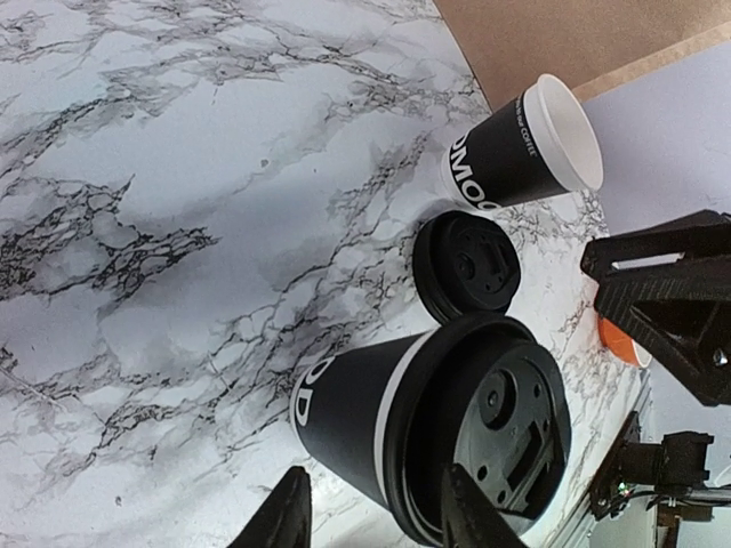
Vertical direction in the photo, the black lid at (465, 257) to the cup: up.
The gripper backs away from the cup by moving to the left.
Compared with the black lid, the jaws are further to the left in the image.
